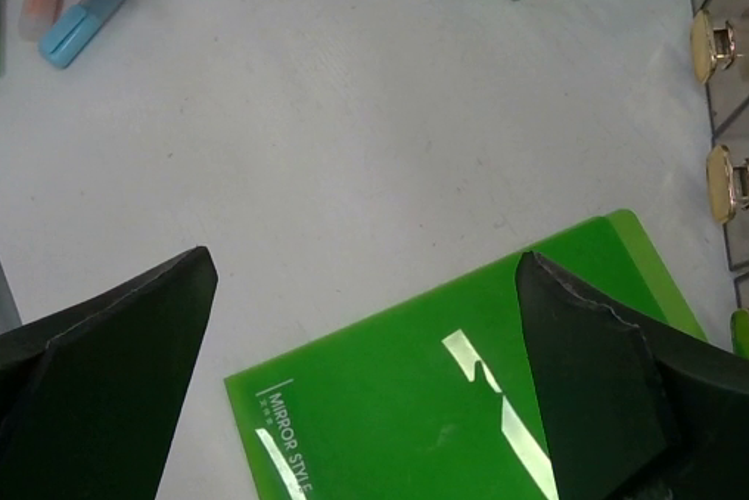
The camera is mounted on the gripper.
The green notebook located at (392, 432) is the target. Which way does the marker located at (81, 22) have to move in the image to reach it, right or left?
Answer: Right.
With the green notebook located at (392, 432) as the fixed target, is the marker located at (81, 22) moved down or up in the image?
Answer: Down.
